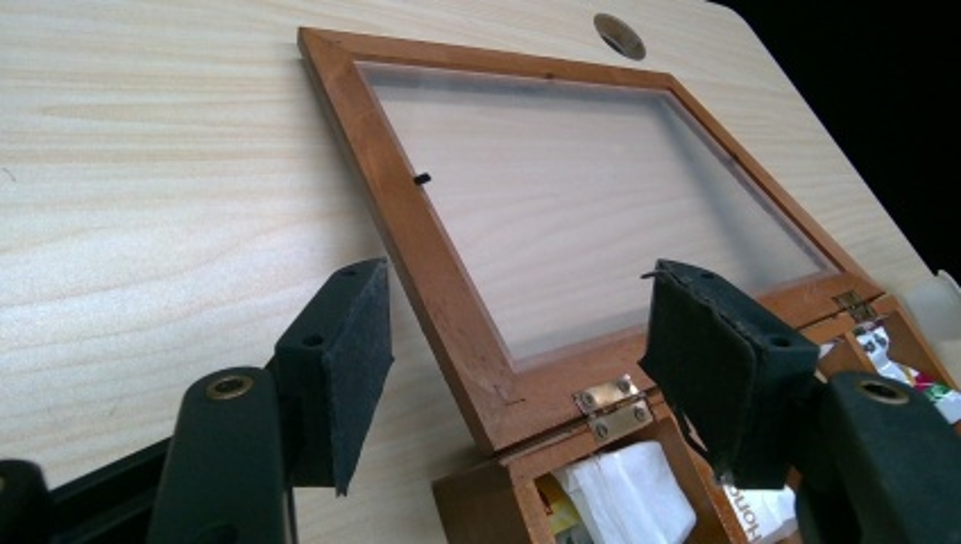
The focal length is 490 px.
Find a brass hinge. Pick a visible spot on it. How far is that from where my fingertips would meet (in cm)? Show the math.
Where the fingertips would meet: at (522, 304), depth: about 11.4 cm
Brass hinge: at (613, 402), depth: about 14.7 cm
Ahead = object depth - fingertip depth = 14.7 - 11.4 = 3.3 cm
Right of the fingertips: about 3.0 cm
Down from the fingertips: about 3.1 cm
Distance = sqrt(ahead^2 + right^2 + down^2) = sqrt(3.3^2 + 3.0^2 + 3.1^2) = 5.4 cm
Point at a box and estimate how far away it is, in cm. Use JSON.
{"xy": [551, 171], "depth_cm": 25.3}
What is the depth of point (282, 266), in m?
0.174
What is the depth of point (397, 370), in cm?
17.5
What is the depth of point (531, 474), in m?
0.123
